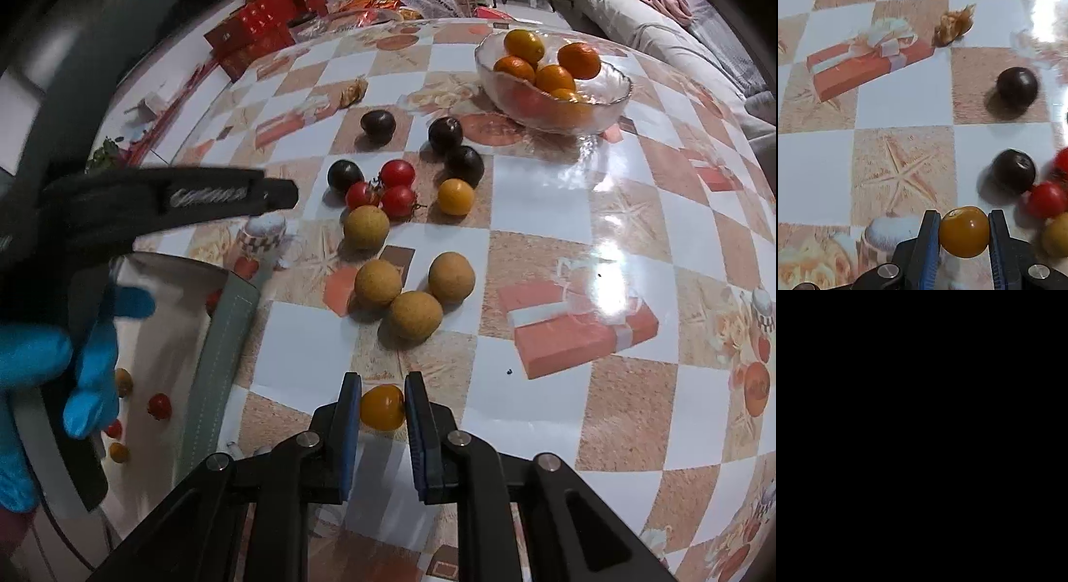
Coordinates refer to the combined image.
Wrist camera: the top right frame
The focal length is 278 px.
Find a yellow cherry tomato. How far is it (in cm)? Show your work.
Pixel: (964, 232)
Edge pixels: (964, 206), (964, 258)
Apparent size = 258 − 206 = 52 px
Real size ≈ 2.2 cm
Distance = focal length × real size ÷ apparent size = 278 × 2.2 ÷ 52 = 11.8 cm
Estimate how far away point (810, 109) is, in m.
0.18
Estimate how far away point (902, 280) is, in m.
0.08
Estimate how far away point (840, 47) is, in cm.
19.9
